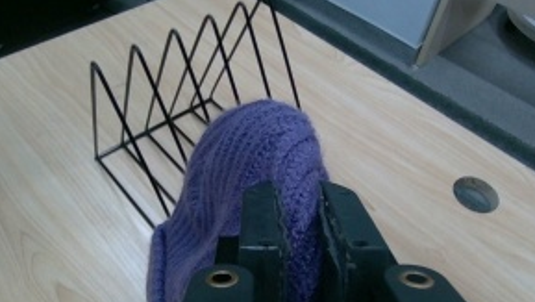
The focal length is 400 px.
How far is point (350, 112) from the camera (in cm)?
50.8
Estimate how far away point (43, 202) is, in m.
0.404
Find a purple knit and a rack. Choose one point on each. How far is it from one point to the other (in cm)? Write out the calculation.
Purple knit: pixel (252, 156), depth ≈ 12.6 cm
Rack: pixel (149, 126), depth ≈ 47.5 cm
Offset across the image ≈ 14.5 cm
Depth offset = 47.5 - 12.6 = 34.9 cm
Straight-line distance = √(offset across the image² + depth offset²) = √(14.5² + 34.9²) = 37.8 cm
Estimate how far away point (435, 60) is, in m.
1.567
